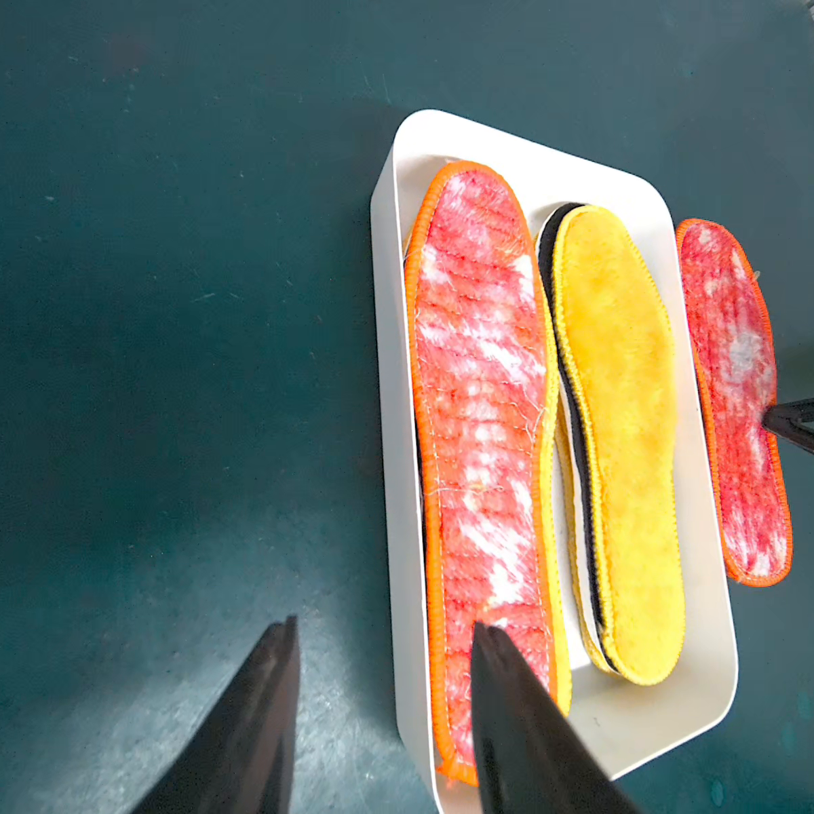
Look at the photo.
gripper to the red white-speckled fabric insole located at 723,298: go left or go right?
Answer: right
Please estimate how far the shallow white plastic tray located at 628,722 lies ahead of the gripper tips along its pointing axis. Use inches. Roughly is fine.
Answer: roughly 3 inches
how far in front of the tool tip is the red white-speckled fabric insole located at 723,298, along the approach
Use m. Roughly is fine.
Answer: roughly 0.26 meters
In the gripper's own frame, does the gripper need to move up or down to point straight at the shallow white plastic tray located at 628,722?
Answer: down
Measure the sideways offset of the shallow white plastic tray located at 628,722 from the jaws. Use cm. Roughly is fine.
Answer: 11 centimeters to the right
